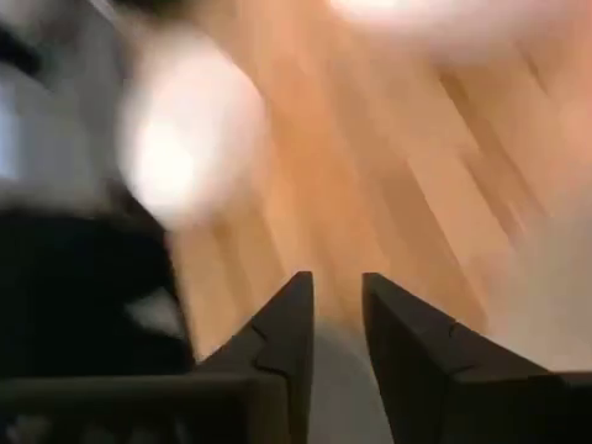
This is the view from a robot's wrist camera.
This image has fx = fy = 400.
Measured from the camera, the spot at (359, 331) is 0.280 metres away.
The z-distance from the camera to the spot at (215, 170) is 0.387 metres.
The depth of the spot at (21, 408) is 0.035 metres.
